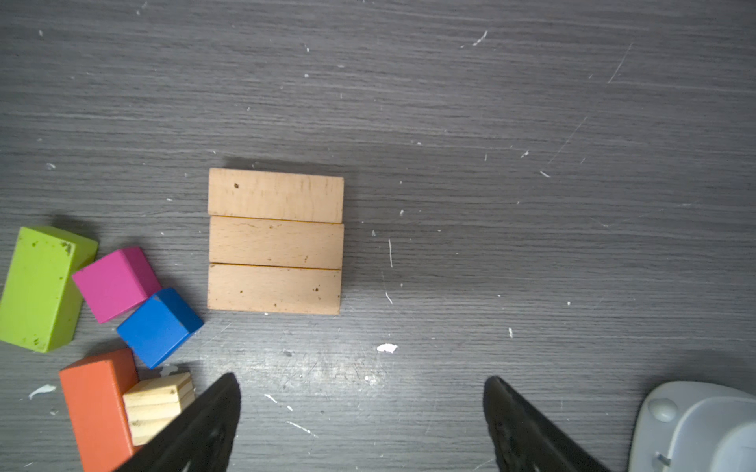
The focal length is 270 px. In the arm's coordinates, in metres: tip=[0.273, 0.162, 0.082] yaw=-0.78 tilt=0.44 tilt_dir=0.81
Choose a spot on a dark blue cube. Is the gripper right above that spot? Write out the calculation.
Dark blue cube: pixel (161, 325)
Going straight down, the gripper lands at: (362, 319)
Offset right in the image ~ -0.113 m
Offset up in the image ~ 0.003 m
Image right, in the arm's axes = (cos(yaw), sin(yaw)) = (cos(-0.78), sin(-0.78)) = (0.711, -0.703)
Image up, in the arm's axes = (-sin(yaw), cos(yaw)) = (0.703, 0.711)
Move = offset right * image right + offset up * image up = -0.113 * (0.711, -0.703) + 0.003 * (0.703, 0.711) = (-0.078, 0.082) m
New position = tip + move = (0.273, 0.162) + (-0.078, 0.082) = (0.195, 0.244) m
Length of the move = sqrt((-0.078)**2 + 0.082**2) = 0.113 m
Lined up (within 0.02 m)? 0.113 >= 0.02, so no
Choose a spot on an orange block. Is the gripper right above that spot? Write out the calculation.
Orange block: pixel (95, 380)
Going straight down, the gripper lands at: (362, 319)
Offset right in the image ~ -0.150 m
Offset up in the image ~ -0.026 m
Image right, in the arm's axes = (cos(yaw), sin(yaw)) = (cos(-0.78), sin(-0.78)) = (0.711, -0.703)
Image up, in the arm's axes = (-sin(yaw), cos(yaw)) = (0.703, 0.711)
Move = offset right * image right + offset up * image up = -0.150 * (0.711, -0.703) + (-0.026) * (0.703, 0.711) = (-0.125, 0.087) m
New position = tip + move = (0.273, 0.162) + (-0.125, 0.087) = (0.148, 0.249) m
Length of the move = sqrt((-0.125)**2 + 0.087**2) = 0.152 m
Lined up (within 0.02 m)? 0.152 >= 0.02, so no
